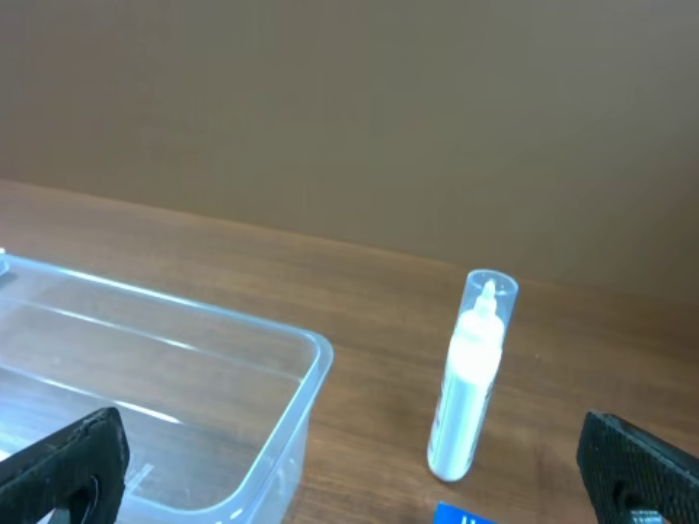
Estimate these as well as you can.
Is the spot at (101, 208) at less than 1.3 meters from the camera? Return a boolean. true
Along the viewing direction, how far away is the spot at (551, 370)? 0.425 meters
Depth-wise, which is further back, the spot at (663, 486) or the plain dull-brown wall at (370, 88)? the plain dull-brown wall at (370, 88)
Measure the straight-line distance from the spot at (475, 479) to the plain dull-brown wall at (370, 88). 0.422 meters
